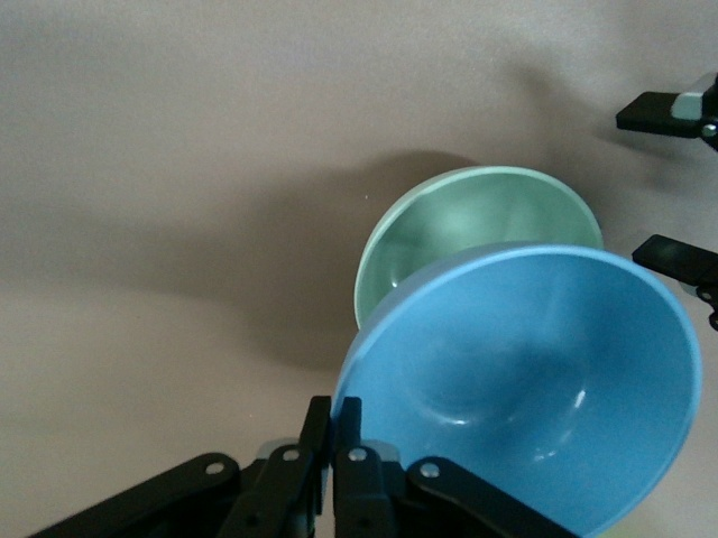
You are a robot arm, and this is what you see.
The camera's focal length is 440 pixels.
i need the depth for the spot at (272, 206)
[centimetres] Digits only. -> 24.9
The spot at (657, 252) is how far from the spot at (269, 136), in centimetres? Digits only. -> 21.1
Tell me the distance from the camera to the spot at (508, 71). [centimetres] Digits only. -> 22.9
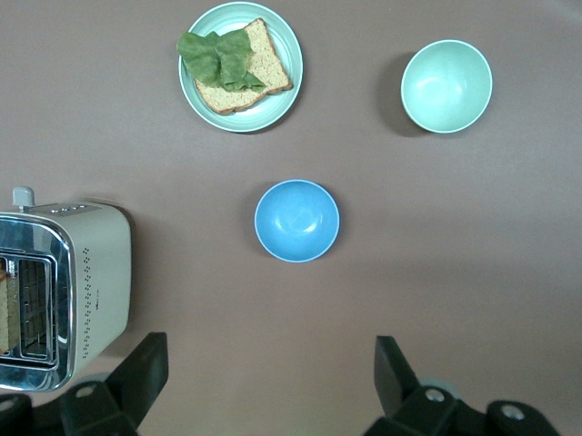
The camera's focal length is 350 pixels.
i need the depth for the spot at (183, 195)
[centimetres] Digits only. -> 61.9
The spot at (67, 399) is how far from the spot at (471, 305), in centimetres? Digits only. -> 65.8
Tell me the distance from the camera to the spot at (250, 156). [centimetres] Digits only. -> 60.5
